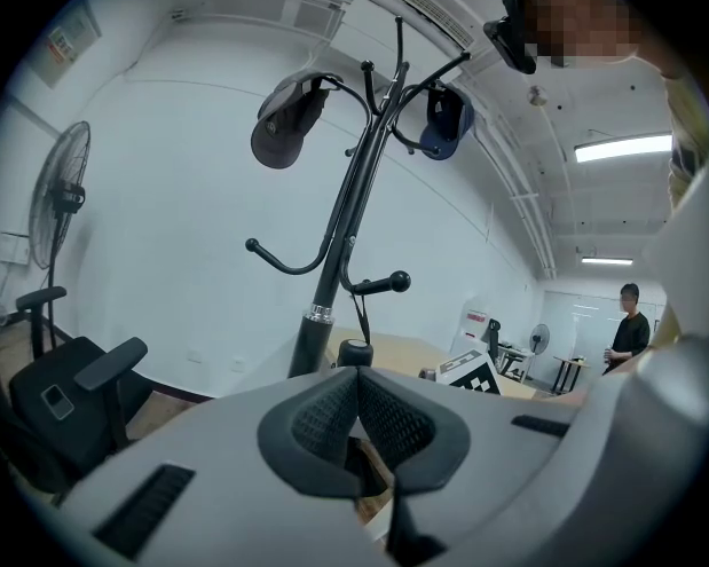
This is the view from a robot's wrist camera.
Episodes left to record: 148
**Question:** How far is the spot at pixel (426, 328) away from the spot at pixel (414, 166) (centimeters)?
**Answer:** Approx. 153.2 cm

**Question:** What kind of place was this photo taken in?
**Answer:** It is an indoor office or workshop room with white walls.

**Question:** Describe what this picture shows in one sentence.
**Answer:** A wide-angle view past a gripper shows a black coat rack with two caps hanging on it, with an office chair and a fan on the left and people on the right.

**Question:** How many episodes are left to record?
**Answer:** There are 148 episodes left to record.

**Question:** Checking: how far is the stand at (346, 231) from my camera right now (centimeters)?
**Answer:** Approx. 25.9 cm

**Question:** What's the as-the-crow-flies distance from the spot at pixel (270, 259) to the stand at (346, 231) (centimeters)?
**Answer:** Approx. 12.4 cm

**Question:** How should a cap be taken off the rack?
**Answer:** Lift it gently off its hook.

